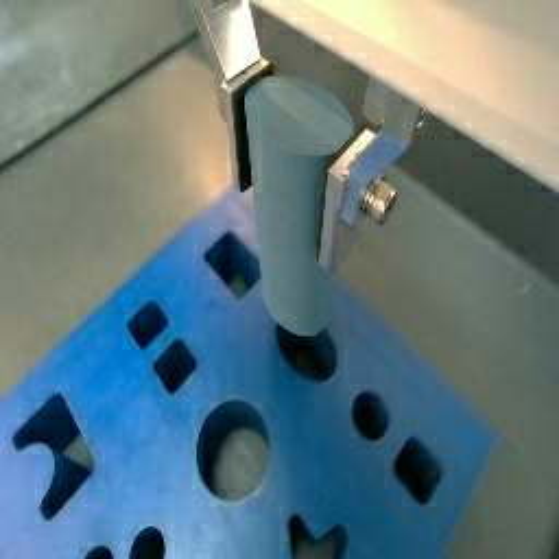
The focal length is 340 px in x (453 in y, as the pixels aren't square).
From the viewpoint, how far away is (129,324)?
23.9 cm

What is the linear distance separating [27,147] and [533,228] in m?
0.526

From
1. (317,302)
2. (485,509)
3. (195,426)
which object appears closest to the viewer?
(317,302)

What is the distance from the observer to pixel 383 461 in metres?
0.196

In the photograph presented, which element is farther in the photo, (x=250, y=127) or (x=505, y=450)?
(x=505, y=450)

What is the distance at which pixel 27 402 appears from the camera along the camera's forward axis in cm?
21.6

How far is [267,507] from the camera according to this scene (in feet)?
0.615

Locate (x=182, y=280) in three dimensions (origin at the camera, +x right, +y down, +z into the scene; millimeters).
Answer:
(-67, 1, 251)

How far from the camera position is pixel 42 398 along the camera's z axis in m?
0.216

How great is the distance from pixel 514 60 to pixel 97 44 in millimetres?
480

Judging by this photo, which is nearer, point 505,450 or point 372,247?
point 505,450

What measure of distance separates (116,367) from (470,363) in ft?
0.871

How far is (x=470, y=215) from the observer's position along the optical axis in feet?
1.067

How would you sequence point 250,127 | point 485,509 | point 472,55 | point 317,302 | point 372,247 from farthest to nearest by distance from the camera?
point 372,247, point 485,509, point 317,302, point 250,127, point 472,55

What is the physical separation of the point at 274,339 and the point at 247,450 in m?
0.068

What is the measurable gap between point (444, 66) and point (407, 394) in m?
0.174

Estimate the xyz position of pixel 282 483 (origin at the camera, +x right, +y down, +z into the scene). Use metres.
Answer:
(0.005, 0.087, 0.192)

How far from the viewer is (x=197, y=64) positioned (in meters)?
0.454

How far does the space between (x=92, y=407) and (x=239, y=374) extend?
93 mm

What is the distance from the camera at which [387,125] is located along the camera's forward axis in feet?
0.331

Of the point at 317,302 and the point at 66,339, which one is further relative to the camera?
the point at 66,339

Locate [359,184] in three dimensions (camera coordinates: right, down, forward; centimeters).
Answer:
(2.6, -2.1, 10.3)

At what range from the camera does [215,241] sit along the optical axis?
26.6 centimetres
